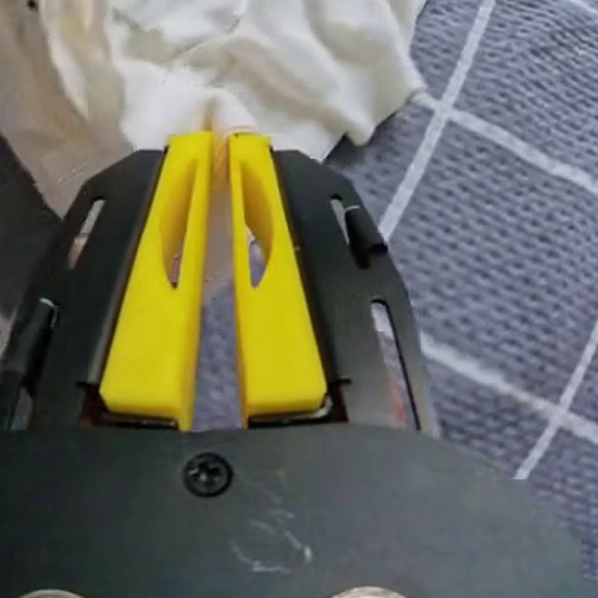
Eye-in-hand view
Distance of the point at x=168, y=14 from the lens? Roughly is fine. Spell it out.
Answer:
Twenty-six centimetres
Find the distance between the point at x=524, y=20 and the camera. Roughly is fine. Spell it out.
Answer:
Twenty-seven centimetres
Can you tell me which is farther away, the point at x=413, y=453 or the point at x=427, y=185?
Answer:
The point at x=427, y=185
The point at x=427, y=185 is how far from the point at x=413, y=453? Roughly is fine. Spell it out.
Answer:
Twenty-five centimetres
Depth of the point at x=546, y=355 from the viewer? Roughly is fine. Spell it out.
Answer:
Twenty-eight centimetres
What's the camera's distance to the point at x=386, y=74? Roughly is fine. Spell it out.
Answer:
Twenty-six centimetres
Could you work out the distance between the point at x=524, y=20 and the point at x=546, y=355? Roughly is fine. Spell it out.
Answer:
Twenty-five centimetres
